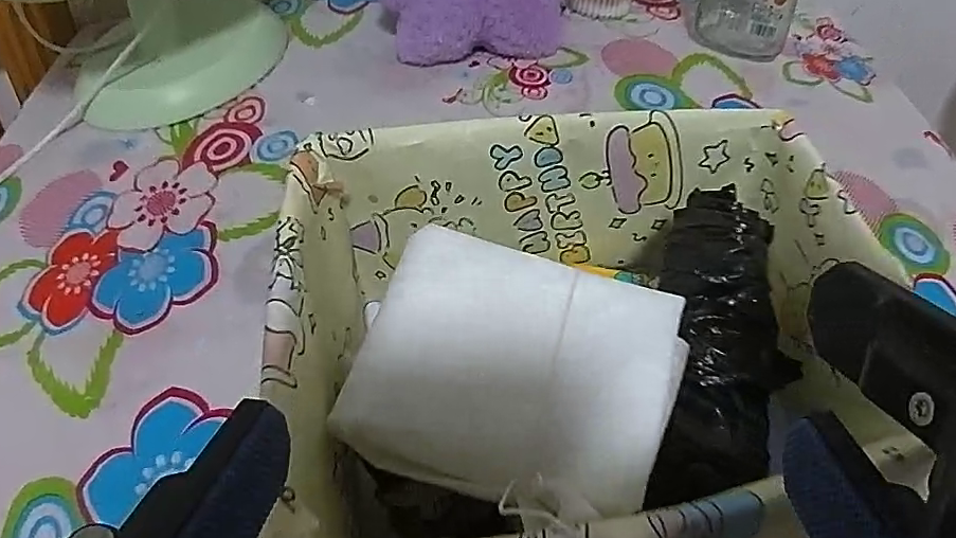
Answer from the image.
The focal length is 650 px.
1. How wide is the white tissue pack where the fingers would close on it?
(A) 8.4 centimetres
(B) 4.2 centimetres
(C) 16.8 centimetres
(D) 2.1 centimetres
A
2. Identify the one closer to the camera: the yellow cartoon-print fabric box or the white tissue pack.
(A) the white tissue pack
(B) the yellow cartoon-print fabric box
A
